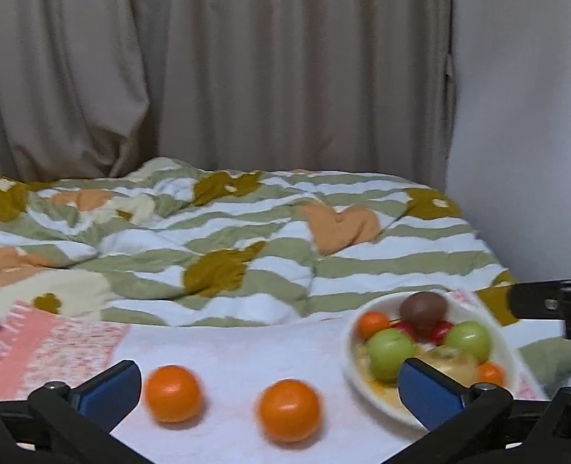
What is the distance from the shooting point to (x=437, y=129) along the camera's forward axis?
1.396 m

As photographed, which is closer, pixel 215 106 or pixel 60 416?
pixel 60 416

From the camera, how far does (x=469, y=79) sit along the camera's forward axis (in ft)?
3.956

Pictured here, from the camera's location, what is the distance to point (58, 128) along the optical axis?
1230 mm

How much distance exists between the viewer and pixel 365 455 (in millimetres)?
314

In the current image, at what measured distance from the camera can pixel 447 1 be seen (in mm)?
1197

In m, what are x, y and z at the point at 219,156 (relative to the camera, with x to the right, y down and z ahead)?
(-0.251, -0.297, 1.531)

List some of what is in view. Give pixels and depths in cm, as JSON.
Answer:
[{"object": "white bowl", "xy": [352, 371], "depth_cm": 36.7}, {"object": "white wall", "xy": [564, 86], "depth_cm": 78.0}, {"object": "white towel", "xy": [226, 355], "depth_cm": 42.4}]

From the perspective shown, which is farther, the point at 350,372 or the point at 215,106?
the point at 215,106

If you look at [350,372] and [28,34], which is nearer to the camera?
[350,372]

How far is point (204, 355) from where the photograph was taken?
16.66 inches

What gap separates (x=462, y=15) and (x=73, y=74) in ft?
4.395

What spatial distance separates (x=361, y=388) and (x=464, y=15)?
1338mm

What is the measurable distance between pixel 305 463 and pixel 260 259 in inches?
22.53

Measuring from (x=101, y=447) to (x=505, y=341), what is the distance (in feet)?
1.461

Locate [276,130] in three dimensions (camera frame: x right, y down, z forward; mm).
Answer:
(-32, -384, 1485)

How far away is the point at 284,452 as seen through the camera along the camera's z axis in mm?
318

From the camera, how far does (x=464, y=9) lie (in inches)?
45.11
